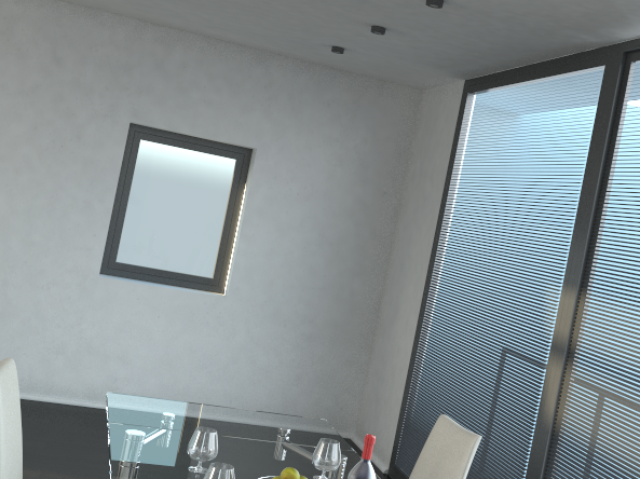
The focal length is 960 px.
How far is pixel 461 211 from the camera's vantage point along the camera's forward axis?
19.8 ft

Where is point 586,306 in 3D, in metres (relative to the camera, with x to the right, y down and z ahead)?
(1.21, 0.31, 4.29)

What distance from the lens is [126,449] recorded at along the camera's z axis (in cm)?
324

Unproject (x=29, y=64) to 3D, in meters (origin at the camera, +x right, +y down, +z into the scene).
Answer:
(-1.94, -1.18, 6.62)

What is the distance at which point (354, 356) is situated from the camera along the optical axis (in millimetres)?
7277

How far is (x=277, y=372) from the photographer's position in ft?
23.5

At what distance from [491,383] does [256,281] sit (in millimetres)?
2441

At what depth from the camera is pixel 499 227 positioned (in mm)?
5438

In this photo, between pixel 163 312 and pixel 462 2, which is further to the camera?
pixel 163 312

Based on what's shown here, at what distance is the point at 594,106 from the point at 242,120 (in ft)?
9.99

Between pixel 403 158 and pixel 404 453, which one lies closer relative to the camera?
pixel 404 453

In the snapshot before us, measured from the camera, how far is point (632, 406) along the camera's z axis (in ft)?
12.6

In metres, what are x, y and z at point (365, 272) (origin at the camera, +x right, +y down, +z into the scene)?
(0.35, 0.25, 7.25)

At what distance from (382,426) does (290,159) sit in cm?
204

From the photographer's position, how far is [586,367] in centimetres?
426

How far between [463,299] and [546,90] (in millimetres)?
1380

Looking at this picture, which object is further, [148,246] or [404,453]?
[148,246]

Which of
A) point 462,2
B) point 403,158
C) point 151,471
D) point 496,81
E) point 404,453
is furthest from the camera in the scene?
point 403,158

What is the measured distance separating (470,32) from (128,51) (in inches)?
110

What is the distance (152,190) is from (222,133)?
2.19 feet

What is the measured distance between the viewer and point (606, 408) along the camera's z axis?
13.3ft

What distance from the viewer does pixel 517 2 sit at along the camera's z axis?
4.12 m

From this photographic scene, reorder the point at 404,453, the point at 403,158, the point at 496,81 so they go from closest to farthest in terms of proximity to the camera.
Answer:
1. the point at 496,81
2. the point at 404,453
3. the point at 403,158
